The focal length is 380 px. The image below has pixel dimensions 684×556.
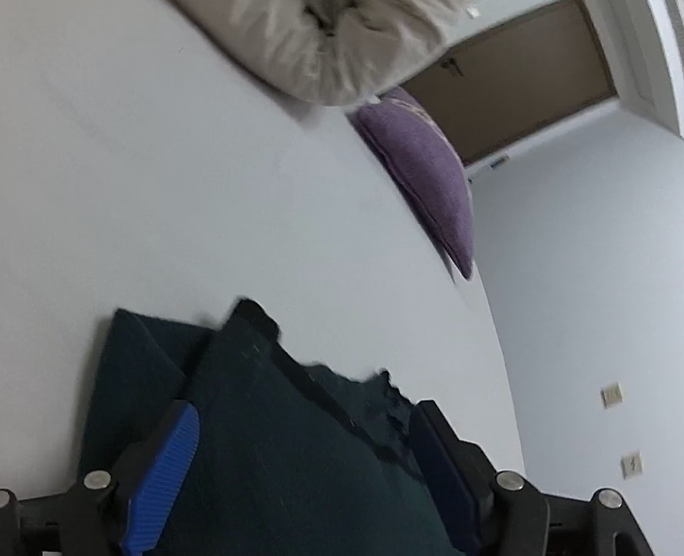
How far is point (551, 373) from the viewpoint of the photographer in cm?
153.7

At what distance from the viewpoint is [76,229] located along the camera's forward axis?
140mm

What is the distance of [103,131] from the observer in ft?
0.570

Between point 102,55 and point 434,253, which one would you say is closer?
point 102,55

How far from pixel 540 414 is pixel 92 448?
1771 mm

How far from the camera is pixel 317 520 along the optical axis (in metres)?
0.177

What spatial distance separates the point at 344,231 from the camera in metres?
0.407

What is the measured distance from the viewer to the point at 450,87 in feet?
7.974

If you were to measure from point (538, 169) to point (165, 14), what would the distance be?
108.53 inches

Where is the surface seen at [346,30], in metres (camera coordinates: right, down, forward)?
(0.012, -0.279, 0.357)

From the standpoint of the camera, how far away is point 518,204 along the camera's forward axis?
2356 mm

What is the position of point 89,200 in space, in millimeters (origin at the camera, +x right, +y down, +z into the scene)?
(-123, -41, 152)

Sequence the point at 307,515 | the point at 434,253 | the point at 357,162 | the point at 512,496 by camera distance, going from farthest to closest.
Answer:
the point at 434,253 → the point at 357,162 → the point at 307,515 → the point at 512,496

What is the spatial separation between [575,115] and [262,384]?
318.7 centimetres

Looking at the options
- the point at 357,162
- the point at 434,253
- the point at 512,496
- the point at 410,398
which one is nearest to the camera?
the point at 512,496

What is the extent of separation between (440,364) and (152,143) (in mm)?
444

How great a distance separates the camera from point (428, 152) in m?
0.722

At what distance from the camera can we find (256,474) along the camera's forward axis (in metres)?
0.159

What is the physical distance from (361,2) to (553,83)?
2.742 meters

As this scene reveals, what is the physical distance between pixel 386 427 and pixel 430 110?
9.008 feet

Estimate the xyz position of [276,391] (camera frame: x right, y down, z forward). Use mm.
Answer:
(-35, 63, 198)

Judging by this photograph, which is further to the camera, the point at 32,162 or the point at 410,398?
the point at 410,398

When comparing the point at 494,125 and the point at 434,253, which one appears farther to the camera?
the point at 494,125
